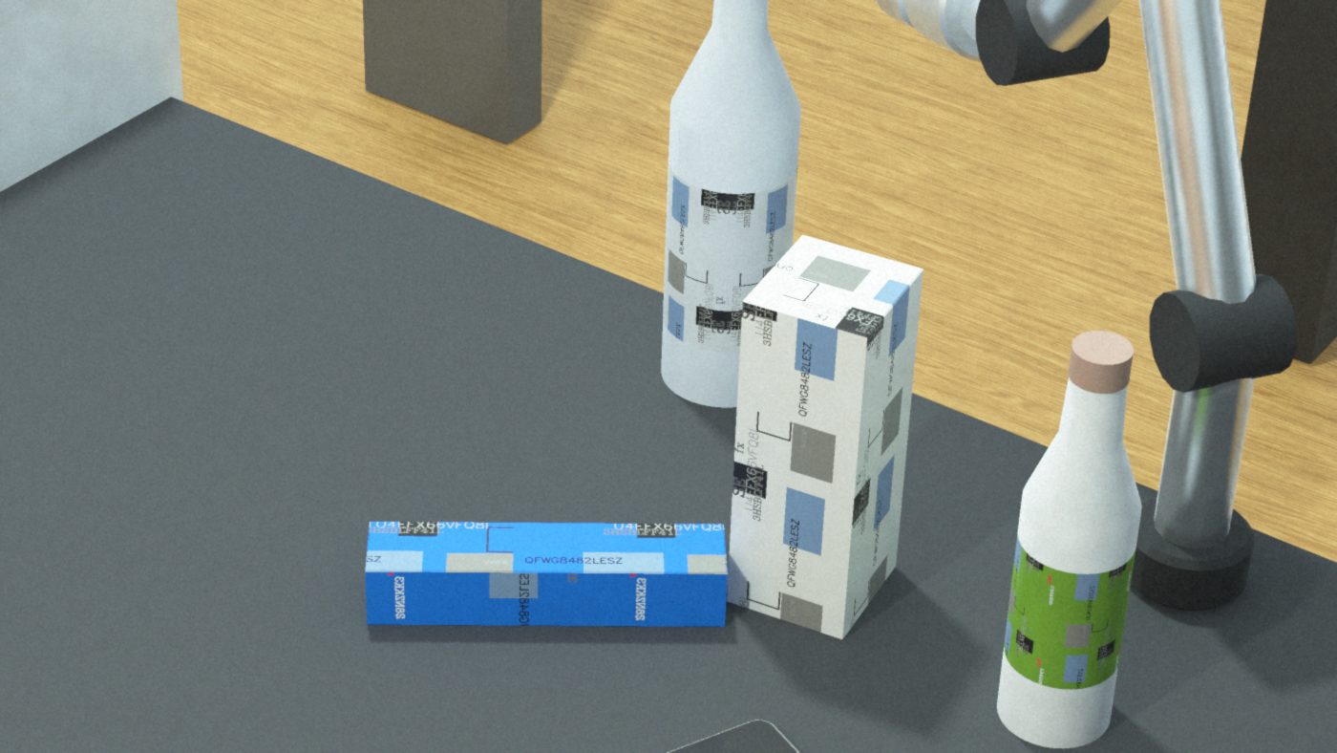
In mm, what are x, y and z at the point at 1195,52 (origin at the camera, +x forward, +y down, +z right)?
(1548, -169, 274)

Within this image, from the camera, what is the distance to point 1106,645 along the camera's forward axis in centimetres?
152.0

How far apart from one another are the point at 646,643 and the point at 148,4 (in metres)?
0.682

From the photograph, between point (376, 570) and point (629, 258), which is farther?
point (629, 258)

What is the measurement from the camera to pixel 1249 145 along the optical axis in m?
2.988

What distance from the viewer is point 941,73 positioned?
3.572 m

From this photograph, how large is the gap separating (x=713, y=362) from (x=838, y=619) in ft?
0.755

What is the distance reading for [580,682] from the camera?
1.584m

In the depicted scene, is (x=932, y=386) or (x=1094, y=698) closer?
(x=1094, y=698)

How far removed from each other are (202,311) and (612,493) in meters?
0.317

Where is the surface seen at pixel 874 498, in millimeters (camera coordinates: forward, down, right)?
(1600, 65, 111)

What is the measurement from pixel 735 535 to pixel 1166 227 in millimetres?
1767

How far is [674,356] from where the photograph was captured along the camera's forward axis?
179.9 centimetres

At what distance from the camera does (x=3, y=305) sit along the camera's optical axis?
1870 mm

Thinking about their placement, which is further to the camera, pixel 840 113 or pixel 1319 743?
pixel 840 113

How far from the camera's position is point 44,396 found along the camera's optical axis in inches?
70.43

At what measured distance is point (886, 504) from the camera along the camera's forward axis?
63.94 inches
